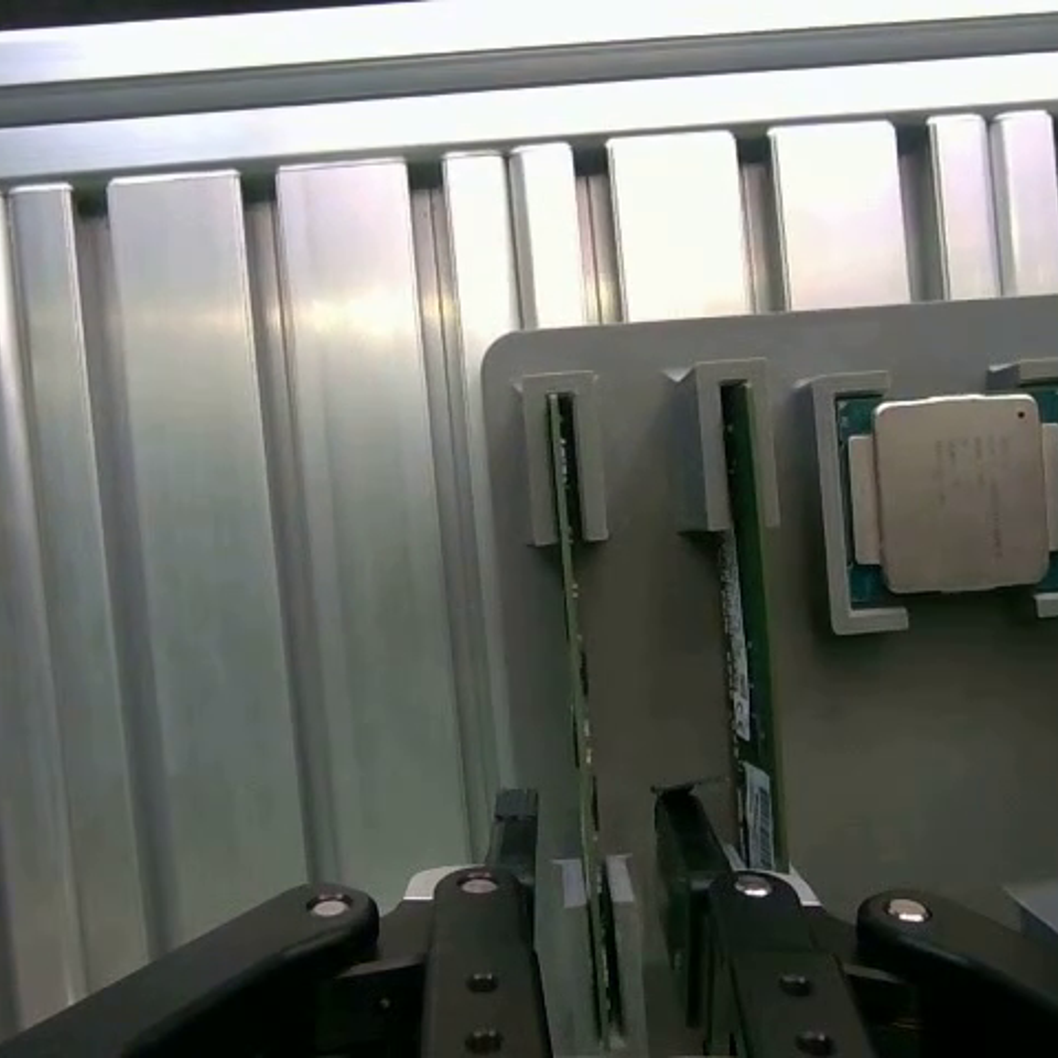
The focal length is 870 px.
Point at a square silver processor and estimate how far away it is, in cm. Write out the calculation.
Position in the image: (962, 486)
Opposite edges: (954, 398), (968, 589)
Apparent size = √((968 − 954)² + (589 − 398)²) = 192 px
Physical size ≈ 4.2 cm
Distance = focal length × physical size / apparent size = 870 × 4.2 / 192 = 19.0 cm
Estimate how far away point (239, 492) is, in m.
0.206
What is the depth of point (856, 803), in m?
0.204
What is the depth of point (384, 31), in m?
0.207
